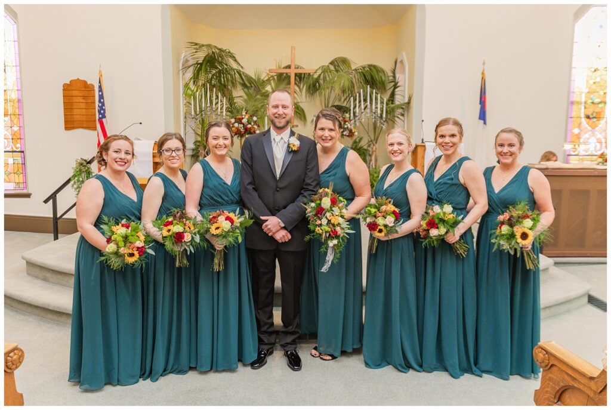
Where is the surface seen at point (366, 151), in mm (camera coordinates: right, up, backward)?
(1089, 955, -8711)

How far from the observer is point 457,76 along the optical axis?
757 cm

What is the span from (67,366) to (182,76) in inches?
223

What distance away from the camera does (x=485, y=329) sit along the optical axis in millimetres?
3518

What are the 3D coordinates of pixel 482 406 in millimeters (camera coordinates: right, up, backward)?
(1108, -1263, -3035)

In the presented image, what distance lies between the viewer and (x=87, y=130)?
26.8 feet

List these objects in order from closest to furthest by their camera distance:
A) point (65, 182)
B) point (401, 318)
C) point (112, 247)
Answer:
point (112, 247) < point (401, 318) < point (65, 182)

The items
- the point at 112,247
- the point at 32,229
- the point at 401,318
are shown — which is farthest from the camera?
the point at 32,229

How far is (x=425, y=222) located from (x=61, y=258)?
4.21 meters

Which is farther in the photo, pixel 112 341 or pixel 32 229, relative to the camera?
pixel 32 229

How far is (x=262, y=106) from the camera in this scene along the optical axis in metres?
8.07

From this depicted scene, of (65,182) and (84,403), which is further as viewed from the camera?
(65,182)

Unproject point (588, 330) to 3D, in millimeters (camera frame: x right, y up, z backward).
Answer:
(2656, -1178, -4555)

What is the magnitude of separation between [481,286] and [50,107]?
762 centimetres

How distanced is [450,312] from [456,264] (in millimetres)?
351

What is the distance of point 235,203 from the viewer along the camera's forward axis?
3.48 metres

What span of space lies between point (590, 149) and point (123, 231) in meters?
8.71

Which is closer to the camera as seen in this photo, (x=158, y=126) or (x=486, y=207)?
(x=486, y=207)

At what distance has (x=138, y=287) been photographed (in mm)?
3316

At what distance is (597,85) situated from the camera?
29.2 feet

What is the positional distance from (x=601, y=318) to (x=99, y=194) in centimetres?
480

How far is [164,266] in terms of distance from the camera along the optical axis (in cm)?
339

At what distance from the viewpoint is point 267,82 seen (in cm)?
880
